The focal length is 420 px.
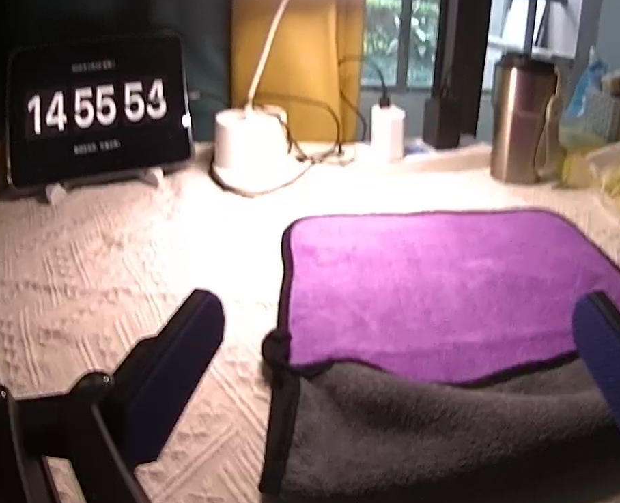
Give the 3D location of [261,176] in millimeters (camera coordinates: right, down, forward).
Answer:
(-58, -88, 493)

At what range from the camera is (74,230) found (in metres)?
0.390

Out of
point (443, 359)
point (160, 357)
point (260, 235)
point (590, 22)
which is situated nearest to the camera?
point (160, 357)

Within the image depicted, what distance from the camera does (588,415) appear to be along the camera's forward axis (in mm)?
173

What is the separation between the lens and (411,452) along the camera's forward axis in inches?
7.30

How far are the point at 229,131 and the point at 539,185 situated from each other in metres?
0.401

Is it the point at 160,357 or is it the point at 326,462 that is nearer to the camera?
the point at 160,357

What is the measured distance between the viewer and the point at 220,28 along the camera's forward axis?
1.613ft

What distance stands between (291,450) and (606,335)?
0.520 feet

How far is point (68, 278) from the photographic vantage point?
1.068 ft

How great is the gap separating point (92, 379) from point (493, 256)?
1.129 ft

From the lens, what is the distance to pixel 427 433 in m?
0.190

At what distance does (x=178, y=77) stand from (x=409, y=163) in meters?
0.323

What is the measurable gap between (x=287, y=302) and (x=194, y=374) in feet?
0.697

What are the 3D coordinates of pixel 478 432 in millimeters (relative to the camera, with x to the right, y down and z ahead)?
(77, 92, 181)

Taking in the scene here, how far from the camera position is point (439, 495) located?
0.171 m

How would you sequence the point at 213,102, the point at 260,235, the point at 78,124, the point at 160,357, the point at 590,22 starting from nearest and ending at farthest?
the point at 160,357, the point at 260,235, the point at 78,124, the point at 213,102, the point at 590,22

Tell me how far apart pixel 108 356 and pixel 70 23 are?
46.0 cm

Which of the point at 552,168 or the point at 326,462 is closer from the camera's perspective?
the point at 326,462

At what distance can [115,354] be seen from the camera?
0.263 metres

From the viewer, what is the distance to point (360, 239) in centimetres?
38.6

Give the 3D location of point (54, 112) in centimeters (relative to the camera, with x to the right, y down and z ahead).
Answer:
(-33.1, -15.1, 43.6)

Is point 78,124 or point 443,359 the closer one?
point 443,359
